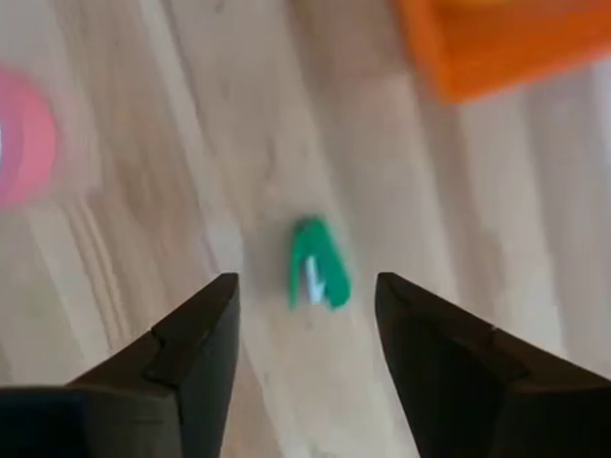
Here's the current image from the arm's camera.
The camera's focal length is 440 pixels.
**Question:** In the image from the wrist camera, what shift lines the gripper up on the orange basket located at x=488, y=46?
**Answer:** 5.8 centimetres right; 5.7 centimetres up

**Question:** What advance is still needed to bring the fingertips level with the orange basket?
**Answer:** ~5.3 centimetres

